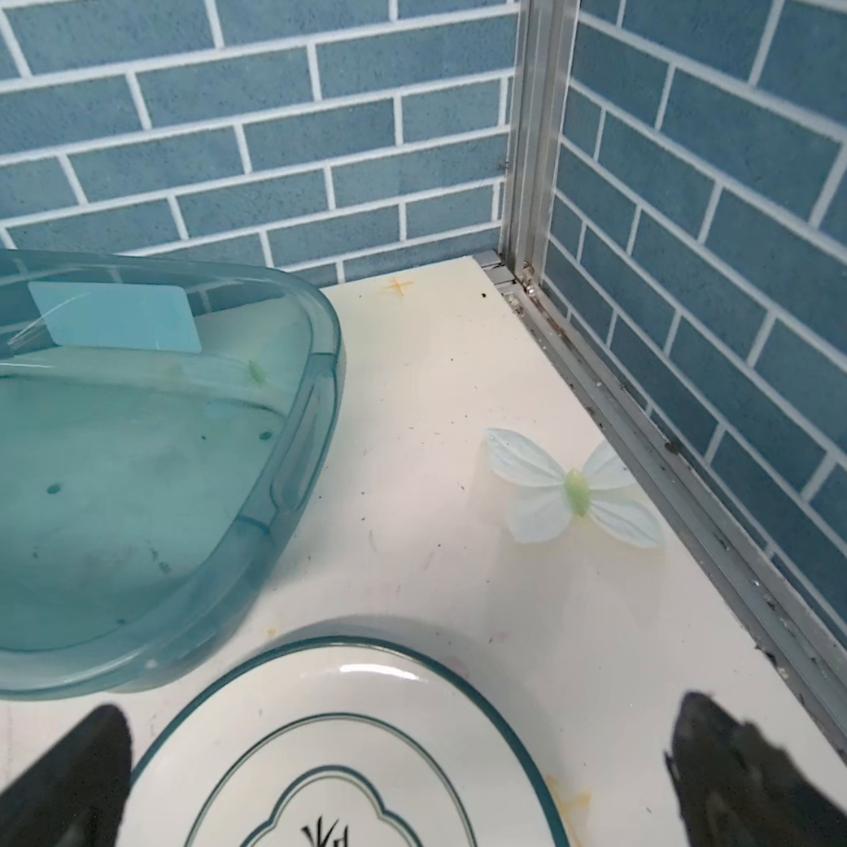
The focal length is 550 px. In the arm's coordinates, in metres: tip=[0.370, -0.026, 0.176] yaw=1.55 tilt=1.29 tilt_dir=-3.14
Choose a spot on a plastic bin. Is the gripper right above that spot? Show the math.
Plastic bin: pixel (21, 510)
Where the gripper would land: below the image
Offset right in the image ~ -0.236 m
Offset up in the image ~ 0.176 m
Image right, in the arm's axes = (cos(yaw), sin(yaw)) = (cos(1.55), sin(1.55)) = (0.021, 1.000)
Image up, in the arm's axes = (-sin(yaw), cos(yaw)) = (-1.000, 0.021)
Move = offset right * image right + offset up * image up = -0.236 * (0.021, 1.000) + 0.176 * (-1.000, 0.021) = (-0.181, -0.232) m
Target = tip + move = (0.370, -0.026) + (-0.181, -0.232) = (0.189, -0.258) m
Length of the move = sqrt((-0.181)**2 + (-0.232)**2) = 0.294 m
Lined up (within 0.02 m)? 0.294 >= 0.02, so no
